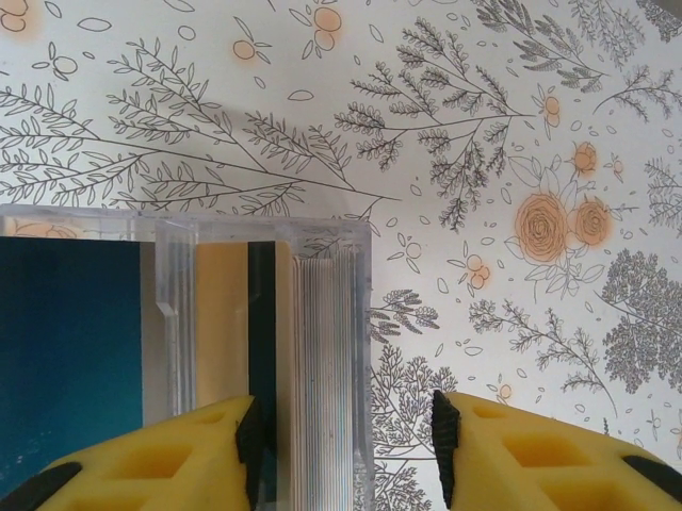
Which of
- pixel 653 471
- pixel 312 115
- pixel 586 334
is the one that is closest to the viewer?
pixel 653 471

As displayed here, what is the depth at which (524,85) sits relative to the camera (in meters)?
0.23

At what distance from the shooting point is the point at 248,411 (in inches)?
3.18

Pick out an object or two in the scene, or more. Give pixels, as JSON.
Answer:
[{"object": "tan card", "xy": [221, 318]}, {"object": "blue card", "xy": [70, 350]}, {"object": "clear stand", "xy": [330, 318]}]

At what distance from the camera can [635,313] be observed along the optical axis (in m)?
0.26

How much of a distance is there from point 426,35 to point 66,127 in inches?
6.56

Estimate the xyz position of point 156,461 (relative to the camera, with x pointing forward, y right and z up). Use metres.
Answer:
(0.070, -0.032, -0.035)

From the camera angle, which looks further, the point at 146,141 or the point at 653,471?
the point at 146,141

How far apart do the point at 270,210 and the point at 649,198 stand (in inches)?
9.93

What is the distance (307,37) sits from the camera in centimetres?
18.4

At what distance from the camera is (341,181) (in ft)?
0.62

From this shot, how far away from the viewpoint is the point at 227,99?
0.17 meters

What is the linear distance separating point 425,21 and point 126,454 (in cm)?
22.0

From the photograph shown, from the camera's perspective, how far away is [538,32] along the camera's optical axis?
0.24 metres

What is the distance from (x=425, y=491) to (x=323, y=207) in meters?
0.15

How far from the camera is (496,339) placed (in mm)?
220

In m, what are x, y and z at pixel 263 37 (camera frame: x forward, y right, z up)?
(0.176, -0.034, 0.093)

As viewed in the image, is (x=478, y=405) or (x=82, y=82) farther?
(x=82, y=82)
